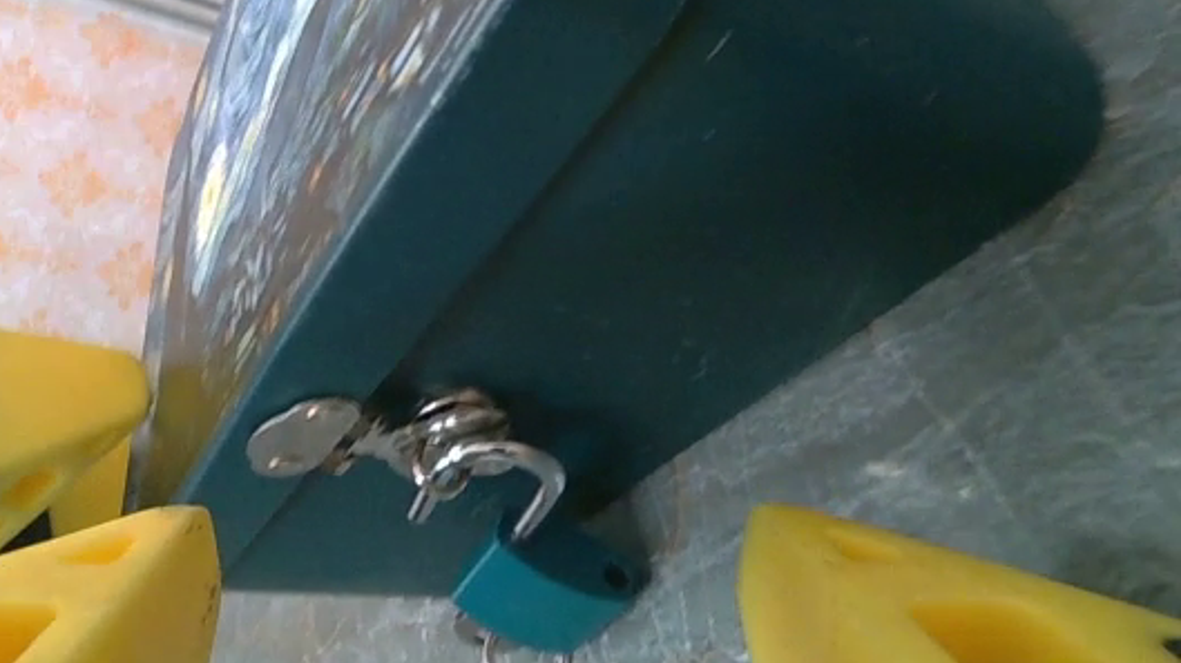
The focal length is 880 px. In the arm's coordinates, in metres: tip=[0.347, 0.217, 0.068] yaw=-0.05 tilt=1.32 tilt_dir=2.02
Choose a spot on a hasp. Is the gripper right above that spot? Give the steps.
Hasp: pixel (425, 438)
Going straight down, the gripper lands at: (835, 585)
Gap right in the image ≈ -0.020 m
Gap up in the image ≈ 0.018 m
Image right, in the arm's axes = (cos(yaw), sin(yaw)) = (cos(-0.05), sin(-0.05)) = (0.999, -0.050)
Image up, in the arm's axes = (-sin(yaw), cos(yaw)) = (0.050, 0.999)
Move = gap right · image right + gap up · image up = -0.020 · (0.999, -0.050) + 0.018 · (0.050, 0.999) = (-0.019, 0.019) m
Target = tip + move = (0.347, 0.217) + (-0.019, 0.019) = (0.328, 0.236) m
Distance to move = √((-0.019)² + 0.019²) = 0.027 m
Lined up (within 0.02 m)? 0.027 ≥ 0.02, so no
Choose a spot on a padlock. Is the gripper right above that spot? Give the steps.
Padlock: pixel (550, 585)
Going straight down, the gripper lands at: (835, 585)
Gap right in the image ≈ -0.040 m
Gap up in the image ≈ 0.005 m
Image right, in the arm's axes = (cos(yaw), sin(yaw)) = (cos(-0.05), sin(-0.05)) = (0.999, -0.050)
Image up, in the arm's axes = (-sin(yaw), cos(yaw)) = (0.050, 0.999)
Move = gap right · image right + gap up · image up = -0.040 · (0.999, -0.050) + 0.005 · (0.050, 0.999) = (-0.040, 0.007) m
Target = tip + move = (0.347, 0.217) + (-0.040, 0.007) = (0.307, 0.224) m
Distance to move = √((-0.040)² + 0.007²) = 0.041 m
Lined up (within 0.02 m)? 0.041 ≥ 0.02, so no
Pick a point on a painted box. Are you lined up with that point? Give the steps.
Painted box: pixel (646, 92)
Going straight down, the gripper lands at: (835, 585)
Gap right in the image ≈ 0.039 m (measured in the arm's xy plane; from this camera angle, the point appears left of the landing spot)
Gap up in the image ≈ 0.032 m
Image right, in the arm's axes = (cos(yaw), sin(yaw)) = (cos(-0.05), sin(-0.05)) = (0.999, -0.050)
Image up, in the arm's axes = (-sin(yaw), cos(yaw)) = (0.050, 0.999)
Move = gap right · image right + gap up · image up = 0.039 · (0.999, -0.050) + 0.032 · (0.050, 0.999) = (0.041, 0.030) m
Target = tip + move = (0.347, 0.217) + (0.041, 0.030) = (0.388, 0.247) m
Distance to move = √(0.041² + 0.030²) = 0.051 m
Lined up (within 0.02 m)? 0.051 ≥ 0.02, so no
